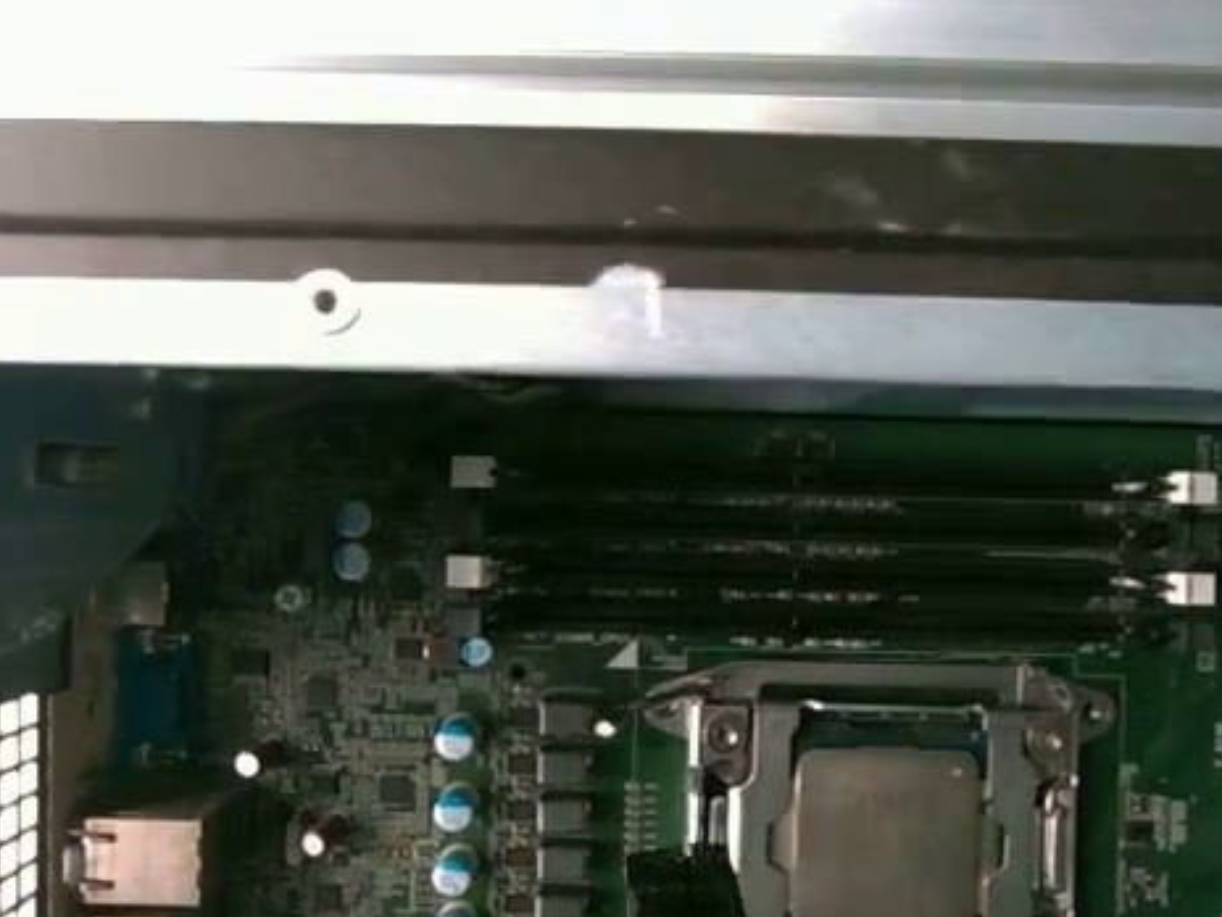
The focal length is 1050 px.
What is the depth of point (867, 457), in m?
0.227
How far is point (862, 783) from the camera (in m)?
0.220
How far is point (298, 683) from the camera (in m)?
0.228
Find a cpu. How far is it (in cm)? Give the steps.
Position in the image: (891, 847)
Edges: (788, 849), (978, 849)
Span in the image = 978 - 788 = 190 px
Actual span ≈ 4.0 cm
Depth = focal length · actual span / span in the image = 1050 · 4.0 / 190 = 22.1 cm
